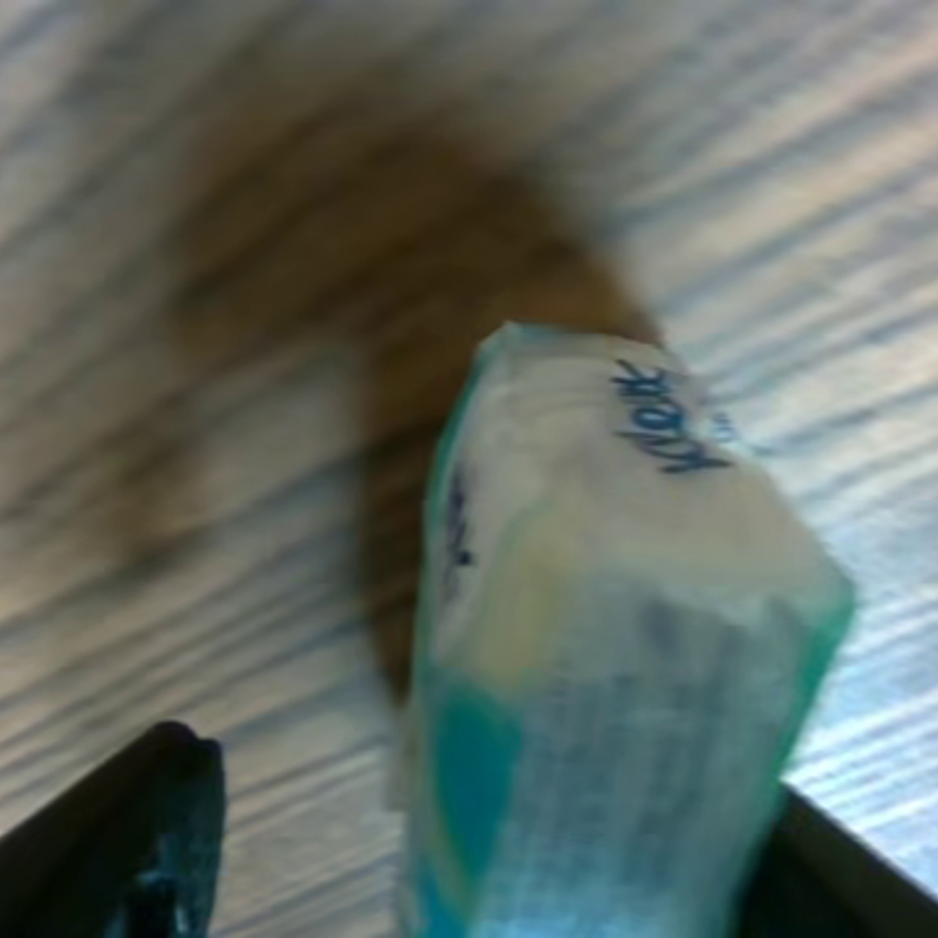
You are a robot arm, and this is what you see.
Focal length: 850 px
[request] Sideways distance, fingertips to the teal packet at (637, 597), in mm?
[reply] About 15 millimeters to the right, I think.
